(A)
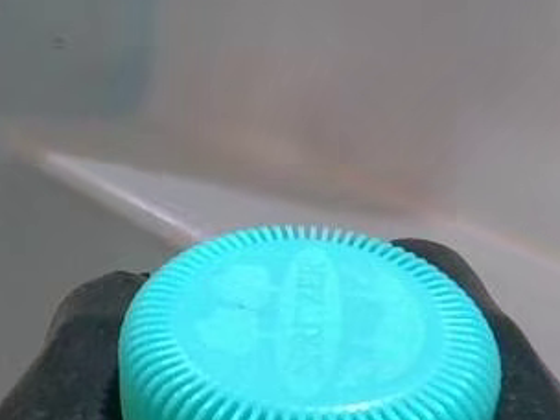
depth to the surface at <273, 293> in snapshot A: 3 inches
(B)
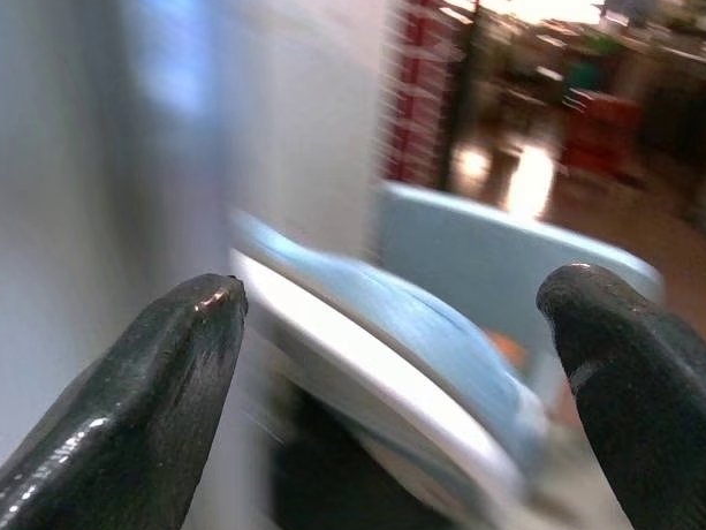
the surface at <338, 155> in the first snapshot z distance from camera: 10 inches
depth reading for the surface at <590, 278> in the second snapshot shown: 4 inches
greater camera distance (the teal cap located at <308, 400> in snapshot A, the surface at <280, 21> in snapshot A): the surface at <280, 21> in snapshot A
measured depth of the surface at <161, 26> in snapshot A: 11 inches
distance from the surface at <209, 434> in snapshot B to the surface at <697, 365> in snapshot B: 3 inches
